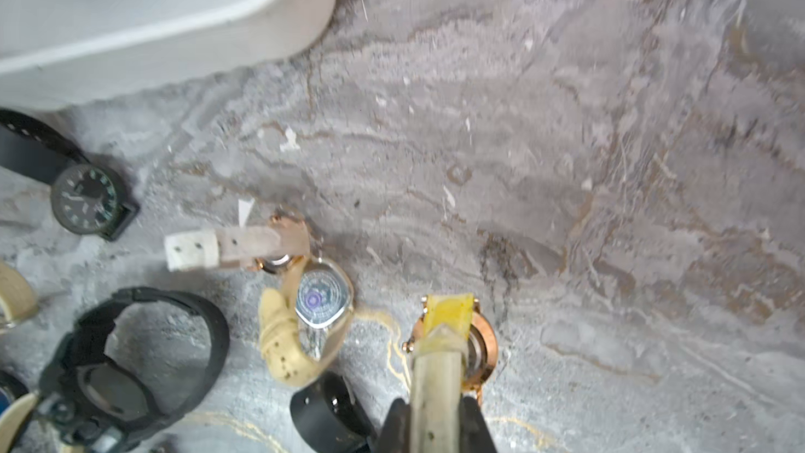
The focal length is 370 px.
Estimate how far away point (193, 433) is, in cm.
22.2
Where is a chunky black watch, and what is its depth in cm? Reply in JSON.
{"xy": [99, 405], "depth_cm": 18.5}
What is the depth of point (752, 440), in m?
0.203
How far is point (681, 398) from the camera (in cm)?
20.7
